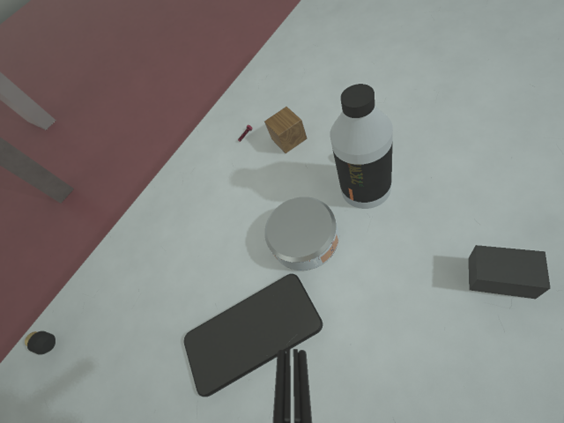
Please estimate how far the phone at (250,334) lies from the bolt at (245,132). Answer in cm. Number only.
30.8
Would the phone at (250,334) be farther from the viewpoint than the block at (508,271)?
Yes.
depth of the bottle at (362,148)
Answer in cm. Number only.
31.5
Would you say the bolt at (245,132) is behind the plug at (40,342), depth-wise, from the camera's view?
Yes.
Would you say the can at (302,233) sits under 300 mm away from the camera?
No.
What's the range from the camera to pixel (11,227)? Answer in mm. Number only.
1730
